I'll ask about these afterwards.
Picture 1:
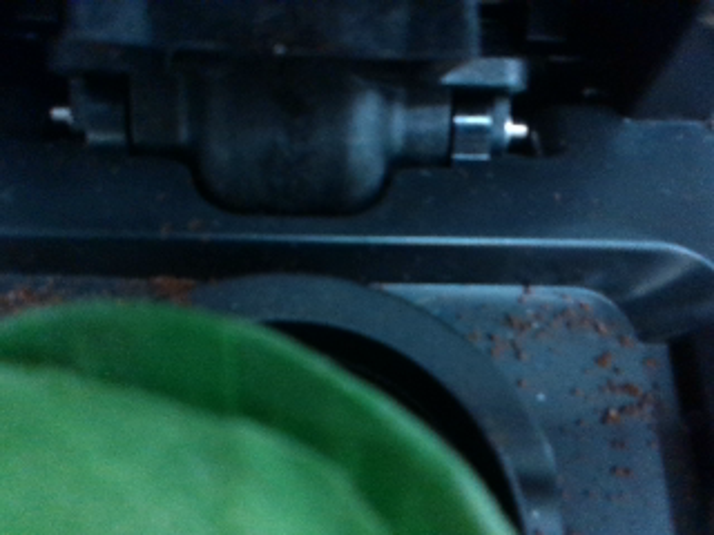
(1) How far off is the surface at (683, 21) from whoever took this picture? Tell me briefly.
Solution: Around 74 mm.
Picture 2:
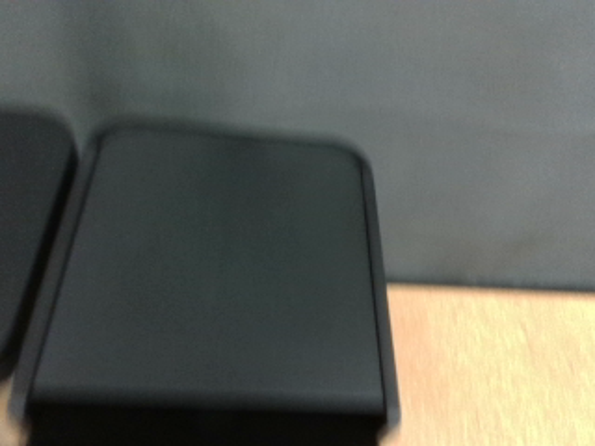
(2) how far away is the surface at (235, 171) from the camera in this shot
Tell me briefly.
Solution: Its depth is about 234 mm.
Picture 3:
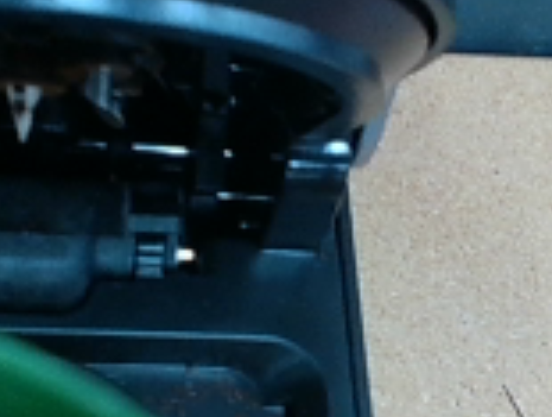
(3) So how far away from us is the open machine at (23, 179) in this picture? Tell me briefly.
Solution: That's 163 mm.
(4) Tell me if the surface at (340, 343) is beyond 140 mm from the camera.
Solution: Yes.
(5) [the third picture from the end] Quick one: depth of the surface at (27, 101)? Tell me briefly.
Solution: 87 mm.
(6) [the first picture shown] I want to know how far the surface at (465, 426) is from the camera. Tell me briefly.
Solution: It's roughly 74 mm from the lens.
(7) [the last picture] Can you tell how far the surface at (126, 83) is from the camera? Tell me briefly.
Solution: Roughly 142 mm from the viewpoint.
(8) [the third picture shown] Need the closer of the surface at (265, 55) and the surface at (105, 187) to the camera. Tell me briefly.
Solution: I'd say the surface at (265, 55).
